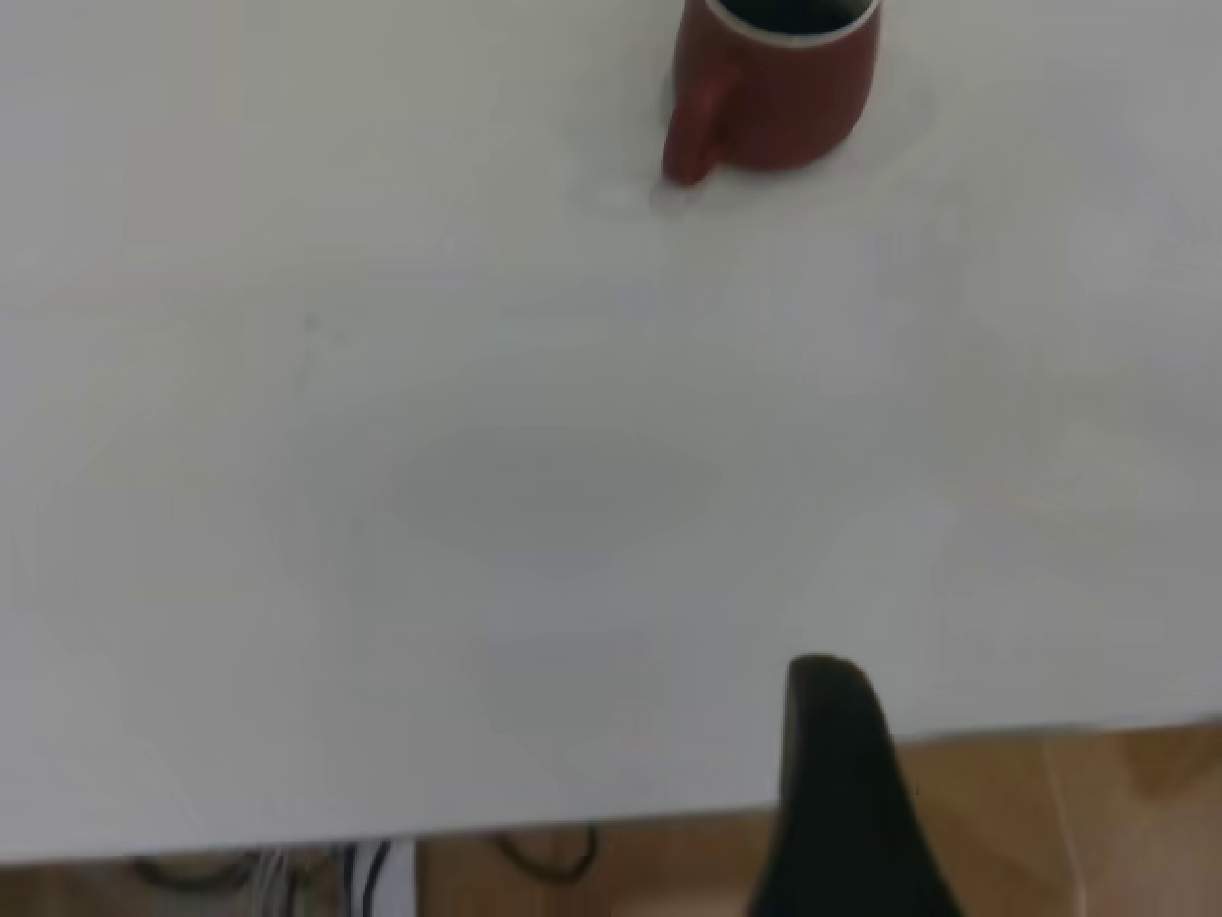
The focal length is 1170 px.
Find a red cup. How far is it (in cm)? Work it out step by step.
Pixel: (766, 100)
Endpoints: (676, 93), (867, 93)
Span in pixels = 867 - 676 = 191 px
Real span: about 9.0 cm
Distance from the camera = focal length * real span / span in pixels = 1170 * 9.0 / 191 = 55.1 cm
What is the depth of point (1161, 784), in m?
1.36
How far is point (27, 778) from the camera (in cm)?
46.8
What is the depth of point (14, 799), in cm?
46.5
